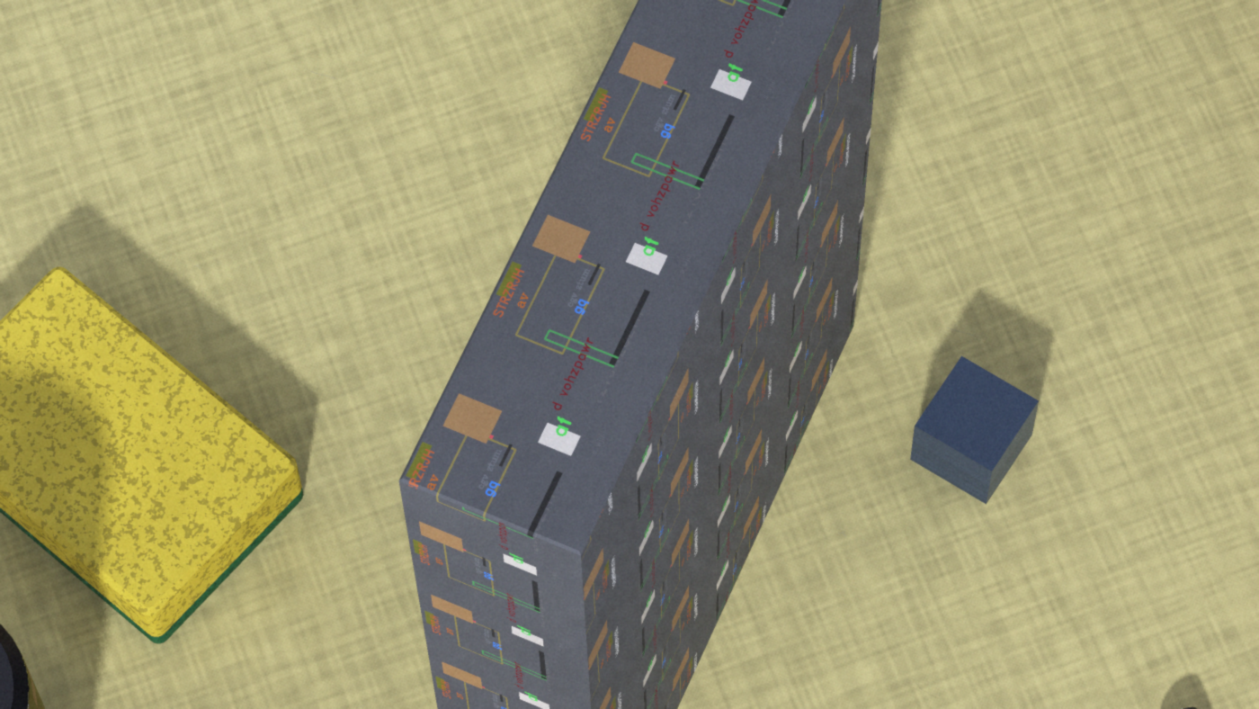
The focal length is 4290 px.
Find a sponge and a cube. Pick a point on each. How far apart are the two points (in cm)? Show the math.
Sponge: pixel (129, 459), depth ≈ 141.8 cm
Cube: pixel (973, 429), depth ≈ 141.9 cm
Difference across the image ≈ 28.0 cm
Depth difference = 141.9 - 141.8 = 0.1 cm
Distance = sqrt(difference across the image^2 + depth difference^2) = sqrt(28.0^2 + 0.1^2) = 28.0 cm
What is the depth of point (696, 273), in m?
1.154
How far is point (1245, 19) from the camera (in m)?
1.512
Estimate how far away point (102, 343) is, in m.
1.435
